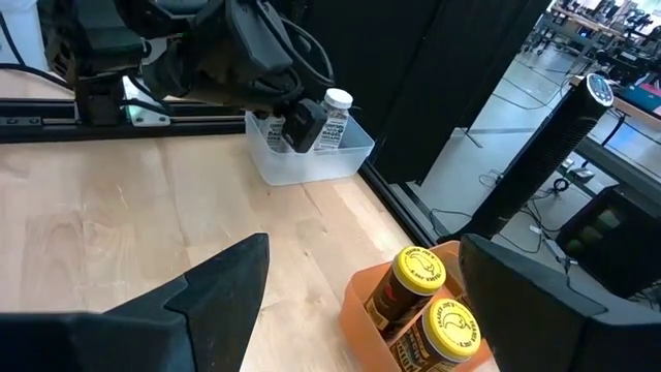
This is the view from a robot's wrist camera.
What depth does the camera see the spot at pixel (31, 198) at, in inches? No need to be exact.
About 14 in
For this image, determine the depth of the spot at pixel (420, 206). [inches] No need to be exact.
About 78 in
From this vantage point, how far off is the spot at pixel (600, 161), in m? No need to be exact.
About 2.16 m
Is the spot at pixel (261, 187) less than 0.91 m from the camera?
Yep
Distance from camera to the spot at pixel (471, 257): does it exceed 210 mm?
Nope
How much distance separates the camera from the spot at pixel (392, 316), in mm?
About 332 mm
